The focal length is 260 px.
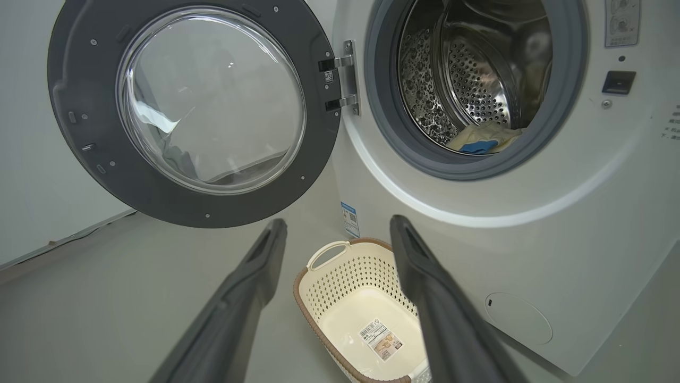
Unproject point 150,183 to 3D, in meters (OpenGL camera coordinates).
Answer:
(-0.310, 0.012, -0.426)

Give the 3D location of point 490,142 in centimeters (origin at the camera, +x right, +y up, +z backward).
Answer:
(27.9, 8.9, -47.9)

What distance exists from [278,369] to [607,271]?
1.784 ft

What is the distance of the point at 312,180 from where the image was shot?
1.829 feet

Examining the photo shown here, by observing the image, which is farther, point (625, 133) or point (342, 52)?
point (342, 52)

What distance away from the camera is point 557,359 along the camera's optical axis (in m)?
0.398

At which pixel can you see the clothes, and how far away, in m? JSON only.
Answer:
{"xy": [480, 142], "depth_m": 0.495}

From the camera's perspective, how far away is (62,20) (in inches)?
12.05

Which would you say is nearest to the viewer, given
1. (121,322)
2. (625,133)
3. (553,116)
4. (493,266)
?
(625,133)

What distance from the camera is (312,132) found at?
508 mm

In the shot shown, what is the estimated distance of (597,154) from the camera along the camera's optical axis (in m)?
0.264

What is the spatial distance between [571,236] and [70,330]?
107.8cm

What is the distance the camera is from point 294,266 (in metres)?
0.734

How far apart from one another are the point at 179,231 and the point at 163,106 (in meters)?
0.728

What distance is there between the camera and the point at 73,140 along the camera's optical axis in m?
0.360

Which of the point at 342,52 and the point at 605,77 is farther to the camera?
the point at 342,52

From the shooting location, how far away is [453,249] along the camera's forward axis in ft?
1.559

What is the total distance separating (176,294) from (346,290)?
0.473 metres
